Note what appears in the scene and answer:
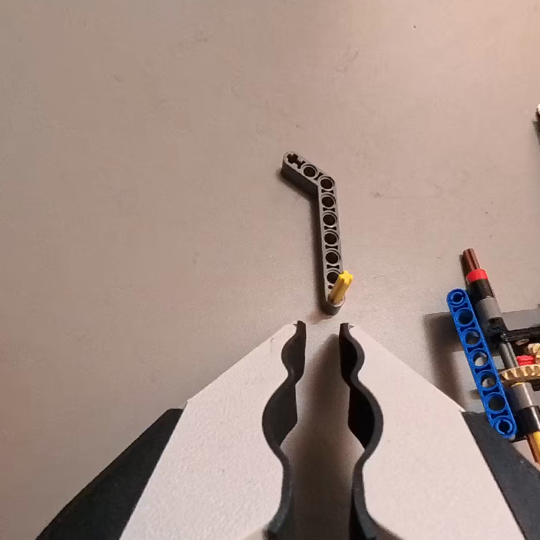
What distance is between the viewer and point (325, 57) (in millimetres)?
219

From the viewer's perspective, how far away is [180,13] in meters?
0.221

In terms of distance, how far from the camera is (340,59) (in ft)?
0.721

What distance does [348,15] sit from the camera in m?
0.234

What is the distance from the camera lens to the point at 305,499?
0.126 metres

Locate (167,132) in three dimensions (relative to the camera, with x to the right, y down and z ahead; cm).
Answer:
(-3.7, -4.8, 19.0)

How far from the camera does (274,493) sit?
0.224ft

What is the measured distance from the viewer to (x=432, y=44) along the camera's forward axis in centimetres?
23.2

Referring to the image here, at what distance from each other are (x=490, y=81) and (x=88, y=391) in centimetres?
22.7

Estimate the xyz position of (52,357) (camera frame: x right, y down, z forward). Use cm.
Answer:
(-6.8, 3.1, 14.3)

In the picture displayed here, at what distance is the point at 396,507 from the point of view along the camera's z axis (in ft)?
0.207

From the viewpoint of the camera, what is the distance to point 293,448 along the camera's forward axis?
5.27 inches

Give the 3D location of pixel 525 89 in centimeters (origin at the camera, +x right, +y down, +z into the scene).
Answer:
(13.0, -8.6, 22.6)
